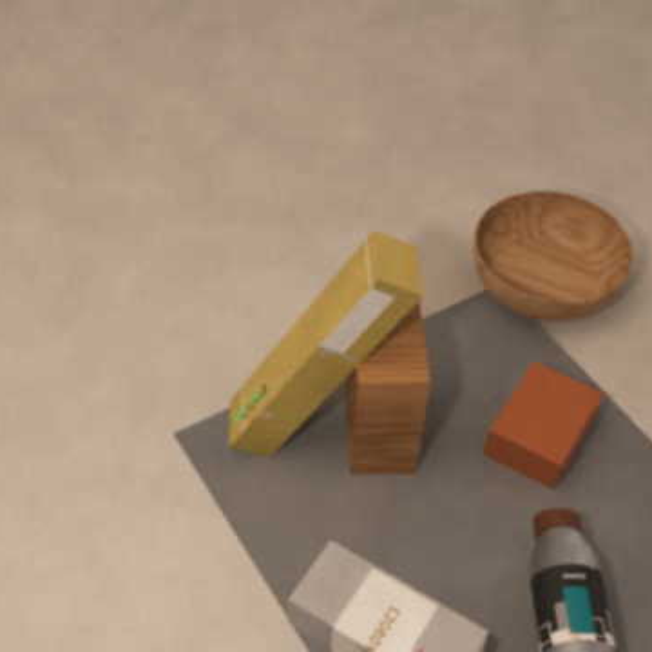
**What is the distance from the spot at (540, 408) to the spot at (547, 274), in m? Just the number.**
0.158

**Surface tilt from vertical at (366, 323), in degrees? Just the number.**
0

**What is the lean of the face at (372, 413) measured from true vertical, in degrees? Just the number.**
0

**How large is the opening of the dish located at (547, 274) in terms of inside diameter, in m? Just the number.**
0.117

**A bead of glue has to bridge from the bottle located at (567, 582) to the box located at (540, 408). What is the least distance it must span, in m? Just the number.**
0.036

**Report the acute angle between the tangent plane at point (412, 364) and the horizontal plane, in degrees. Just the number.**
0

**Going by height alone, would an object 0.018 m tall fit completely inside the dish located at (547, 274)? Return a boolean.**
True

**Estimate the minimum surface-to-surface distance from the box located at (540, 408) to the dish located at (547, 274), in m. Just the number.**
0.048

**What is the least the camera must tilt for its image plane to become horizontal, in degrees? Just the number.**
40

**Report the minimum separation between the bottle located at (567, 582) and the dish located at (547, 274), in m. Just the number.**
0.171

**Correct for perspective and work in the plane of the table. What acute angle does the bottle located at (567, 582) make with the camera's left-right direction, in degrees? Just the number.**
89

